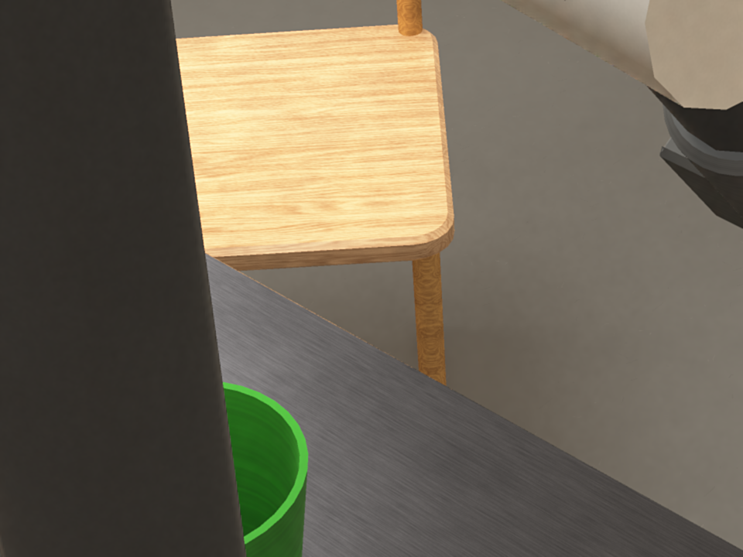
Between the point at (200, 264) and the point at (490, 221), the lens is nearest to the point at (200, 264).
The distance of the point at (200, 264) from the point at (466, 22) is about 2.57 meters.
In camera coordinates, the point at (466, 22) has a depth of 2.85 meters.
